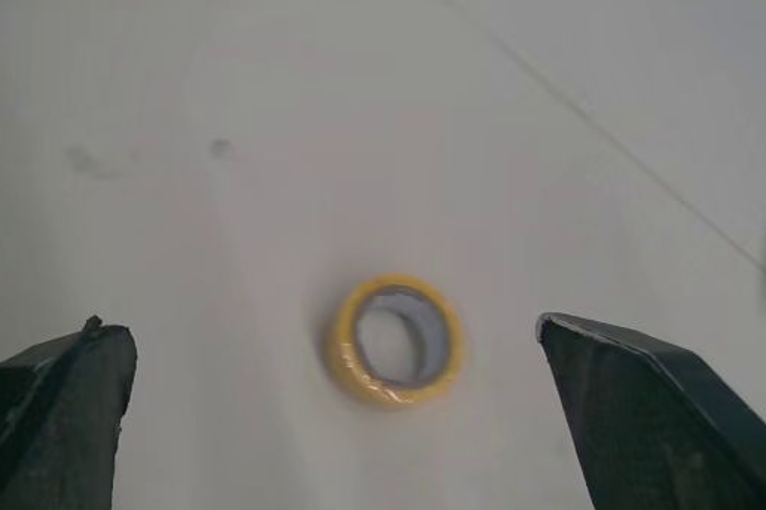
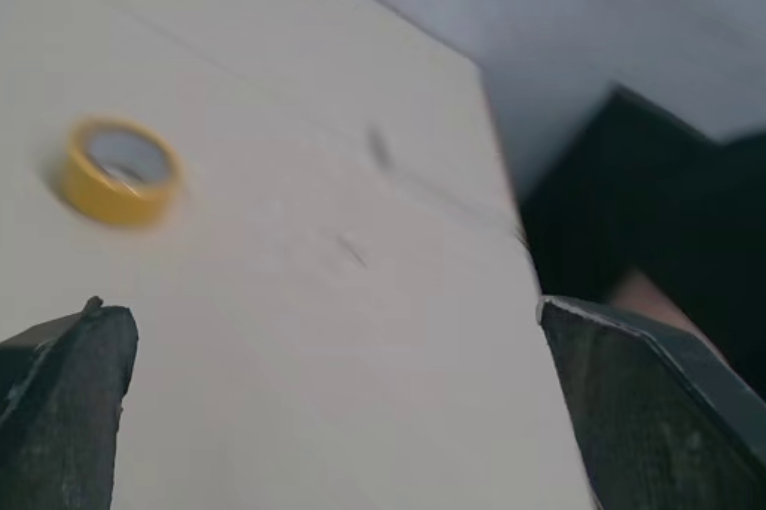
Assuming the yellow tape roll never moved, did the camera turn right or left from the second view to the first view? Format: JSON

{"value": "left"}

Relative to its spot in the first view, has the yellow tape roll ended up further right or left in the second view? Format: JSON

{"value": "left"}

